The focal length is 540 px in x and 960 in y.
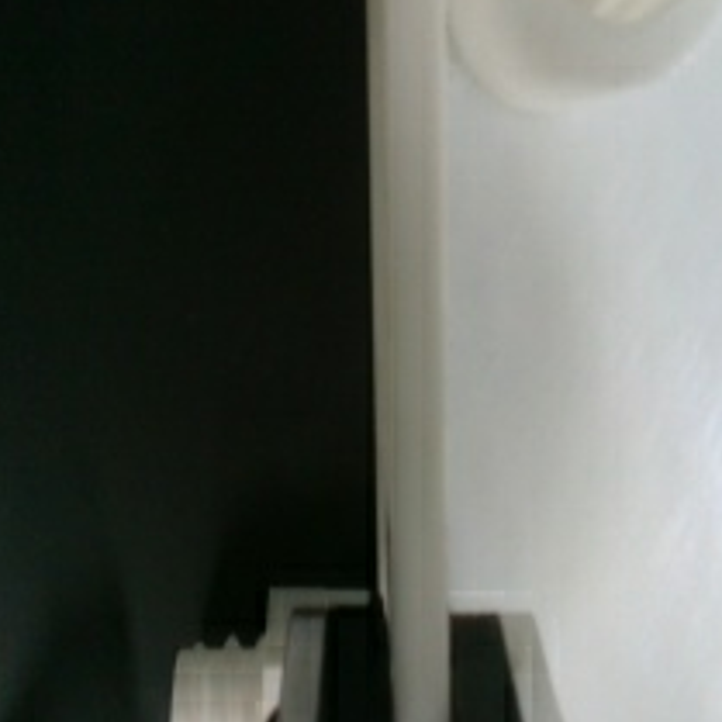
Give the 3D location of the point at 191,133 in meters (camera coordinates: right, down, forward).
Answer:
(-0.050, -0.038, 0.162)

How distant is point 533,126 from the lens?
0.138 meters

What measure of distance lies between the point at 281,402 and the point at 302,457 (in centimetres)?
1.2

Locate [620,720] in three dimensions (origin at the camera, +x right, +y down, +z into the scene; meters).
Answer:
(0.073, 0.057, 0.153)

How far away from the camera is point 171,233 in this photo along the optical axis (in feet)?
0.537

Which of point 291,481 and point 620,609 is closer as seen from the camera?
point 620,609

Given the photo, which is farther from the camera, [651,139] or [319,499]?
[319,499]

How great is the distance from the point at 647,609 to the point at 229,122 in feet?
0.469

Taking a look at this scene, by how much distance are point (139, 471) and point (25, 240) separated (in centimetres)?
4.9

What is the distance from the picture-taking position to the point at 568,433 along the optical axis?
0.146m

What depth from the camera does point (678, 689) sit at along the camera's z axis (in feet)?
0.505

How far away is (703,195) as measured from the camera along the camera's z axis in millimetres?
144

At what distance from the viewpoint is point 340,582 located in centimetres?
18.1

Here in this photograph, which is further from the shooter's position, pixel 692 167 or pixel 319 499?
pixel 319 499

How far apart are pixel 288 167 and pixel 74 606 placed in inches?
3.98

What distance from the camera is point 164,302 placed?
0.165 metres

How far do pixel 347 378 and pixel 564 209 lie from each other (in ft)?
0.233

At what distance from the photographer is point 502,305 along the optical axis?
0.468 ft

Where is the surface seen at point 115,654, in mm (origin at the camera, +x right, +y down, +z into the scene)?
(-77, 52, 174)

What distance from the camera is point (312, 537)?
7.00 inches

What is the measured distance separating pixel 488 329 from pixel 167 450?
99 millimetres
